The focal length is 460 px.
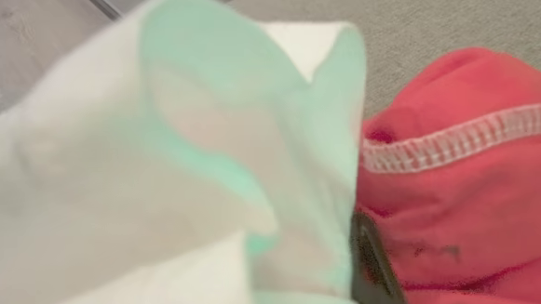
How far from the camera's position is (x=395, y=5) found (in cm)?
32.0

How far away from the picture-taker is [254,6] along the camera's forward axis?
34.5 cm

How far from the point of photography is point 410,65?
262 mm

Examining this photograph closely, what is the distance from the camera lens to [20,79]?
103.5 centimetres

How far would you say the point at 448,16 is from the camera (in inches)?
11.79
